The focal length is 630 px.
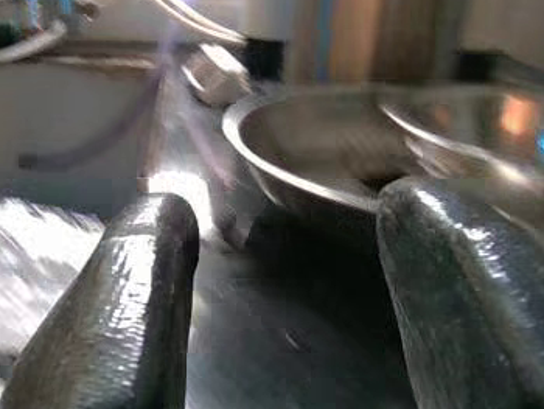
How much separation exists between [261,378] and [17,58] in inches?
18.02

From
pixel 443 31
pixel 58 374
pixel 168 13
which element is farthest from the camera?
pixel 168 13

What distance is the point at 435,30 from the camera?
0.40 m

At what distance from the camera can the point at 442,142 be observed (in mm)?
237

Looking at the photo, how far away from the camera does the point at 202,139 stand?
35.1 cm

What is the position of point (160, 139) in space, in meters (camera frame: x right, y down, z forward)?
(-0.064, -0.037, 0.349)

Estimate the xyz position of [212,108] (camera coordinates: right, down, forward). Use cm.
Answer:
(-4.0, -6.3, 41.0)

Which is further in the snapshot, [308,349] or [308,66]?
[308,66]

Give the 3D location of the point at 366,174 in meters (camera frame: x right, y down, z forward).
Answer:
(0.043, -0.013, 0.299)

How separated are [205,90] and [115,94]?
6.86 inches

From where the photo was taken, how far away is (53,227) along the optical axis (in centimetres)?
19.1

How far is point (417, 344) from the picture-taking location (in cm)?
8.7

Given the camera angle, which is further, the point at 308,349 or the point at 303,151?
the point at 303,151

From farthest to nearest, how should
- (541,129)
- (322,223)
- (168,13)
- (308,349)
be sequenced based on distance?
(168,13) → (541,129) → (322,223) → (308,349)

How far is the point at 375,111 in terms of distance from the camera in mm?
338

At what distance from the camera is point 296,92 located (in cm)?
32.1

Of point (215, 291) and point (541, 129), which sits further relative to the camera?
point (541, 129)

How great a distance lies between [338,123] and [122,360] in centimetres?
28.0

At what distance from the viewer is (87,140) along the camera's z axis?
1.873 feet

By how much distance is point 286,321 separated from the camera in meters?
0.20

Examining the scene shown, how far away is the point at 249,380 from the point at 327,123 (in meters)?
0.18

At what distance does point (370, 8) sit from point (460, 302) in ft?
1.12

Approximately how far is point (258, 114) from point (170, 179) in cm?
5.1
